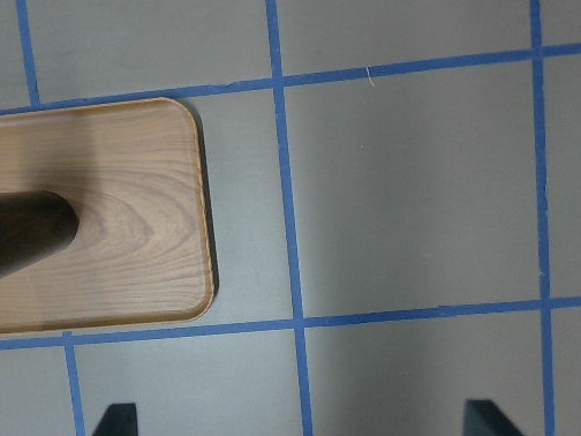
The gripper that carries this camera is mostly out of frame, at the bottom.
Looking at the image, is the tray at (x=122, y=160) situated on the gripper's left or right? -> Left
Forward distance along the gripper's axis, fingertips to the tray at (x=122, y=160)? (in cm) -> Around 38 centimeters
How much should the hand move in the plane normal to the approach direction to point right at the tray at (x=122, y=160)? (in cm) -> Left by 14 centimeters and up by 8 centimeters
